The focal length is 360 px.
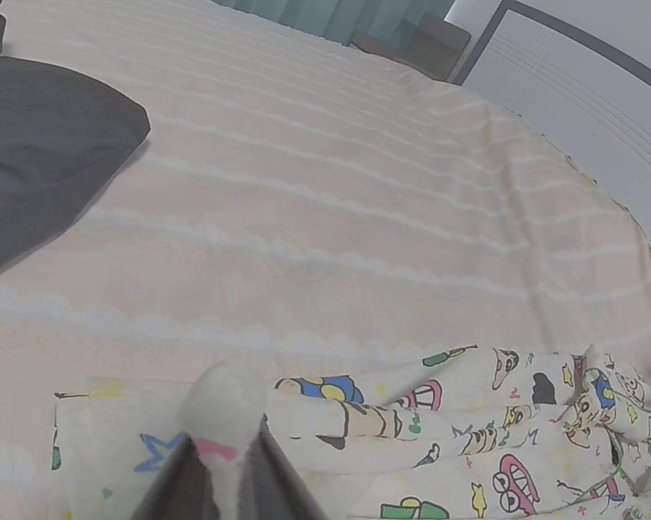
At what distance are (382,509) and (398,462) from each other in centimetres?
2.5

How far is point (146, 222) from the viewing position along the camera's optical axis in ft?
0.693

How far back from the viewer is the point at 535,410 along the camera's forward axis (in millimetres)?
249

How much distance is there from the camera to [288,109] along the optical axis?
0.462m

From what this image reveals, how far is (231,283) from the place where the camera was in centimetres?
21.6

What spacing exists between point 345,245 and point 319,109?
0.306 meters

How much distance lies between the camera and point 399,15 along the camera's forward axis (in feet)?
4.820

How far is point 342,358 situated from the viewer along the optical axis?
22.1cm

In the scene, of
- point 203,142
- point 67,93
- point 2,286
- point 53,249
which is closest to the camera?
point 2,286

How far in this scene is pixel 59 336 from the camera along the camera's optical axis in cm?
13.8

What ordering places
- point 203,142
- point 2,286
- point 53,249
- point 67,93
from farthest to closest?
point 203,142, point 67,93, point 53,249, point 2,286

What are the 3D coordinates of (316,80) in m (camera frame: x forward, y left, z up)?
(0.645, 0.005, 0.340)

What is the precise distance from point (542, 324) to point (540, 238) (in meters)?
0.225

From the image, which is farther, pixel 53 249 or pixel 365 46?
pixel 365 46

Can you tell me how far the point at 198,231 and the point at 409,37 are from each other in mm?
1702

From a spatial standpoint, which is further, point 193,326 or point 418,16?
point 418,16

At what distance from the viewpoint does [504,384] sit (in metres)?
0.250

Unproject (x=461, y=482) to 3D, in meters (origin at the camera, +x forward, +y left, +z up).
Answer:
(0.196, -0.085, -0.129)

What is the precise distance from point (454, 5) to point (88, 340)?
6.186ft

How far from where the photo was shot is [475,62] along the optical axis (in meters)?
1.321

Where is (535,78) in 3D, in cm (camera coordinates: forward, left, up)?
(110.7, -75.1, 58.7)

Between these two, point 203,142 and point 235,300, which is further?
point 203,142

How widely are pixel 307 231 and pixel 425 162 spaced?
0.356 metres
